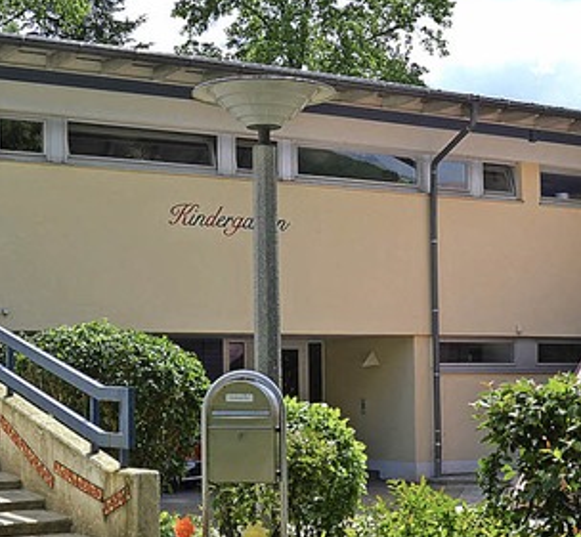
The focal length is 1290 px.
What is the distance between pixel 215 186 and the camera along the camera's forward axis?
1721 centimetres

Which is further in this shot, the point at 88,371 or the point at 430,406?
the point at 430,406

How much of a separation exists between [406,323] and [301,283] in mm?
2077

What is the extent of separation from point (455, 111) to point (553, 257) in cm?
310

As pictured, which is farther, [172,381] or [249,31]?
[249,31]

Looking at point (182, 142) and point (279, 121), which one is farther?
point (182, 142)

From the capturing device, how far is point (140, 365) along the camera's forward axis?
11906mm

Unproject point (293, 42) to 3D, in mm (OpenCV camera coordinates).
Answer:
(54, -5603, 32824)

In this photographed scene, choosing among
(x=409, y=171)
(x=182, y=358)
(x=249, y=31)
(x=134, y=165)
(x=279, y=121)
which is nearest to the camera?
(x=279, y=121)

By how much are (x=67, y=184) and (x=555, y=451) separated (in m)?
9.68

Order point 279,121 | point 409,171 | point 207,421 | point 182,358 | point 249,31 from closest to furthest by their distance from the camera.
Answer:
point 207,421
point 279,121
point 182,358
point 409,171
point 249,31

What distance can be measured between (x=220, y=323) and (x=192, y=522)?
8.19 m

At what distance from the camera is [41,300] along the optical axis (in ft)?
51.4

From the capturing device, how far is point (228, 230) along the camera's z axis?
56.9ft

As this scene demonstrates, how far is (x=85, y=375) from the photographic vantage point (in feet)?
35.7

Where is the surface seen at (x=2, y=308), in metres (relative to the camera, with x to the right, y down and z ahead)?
(-3.45, 0.48, 15.33)

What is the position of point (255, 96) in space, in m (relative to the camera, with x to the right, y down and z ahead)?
(-0.27, -1.30, 9.94)

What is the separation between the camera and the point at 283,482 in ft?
28.0

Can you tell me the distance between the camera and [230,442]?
335 inches

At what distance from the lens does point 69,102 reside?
16.0 meters

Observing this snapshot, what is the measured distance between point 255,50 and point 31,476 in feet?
78.1

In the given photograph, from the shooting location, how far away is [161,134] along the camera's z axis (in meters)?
16.9

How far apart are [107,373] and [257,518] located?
3493 millimetres
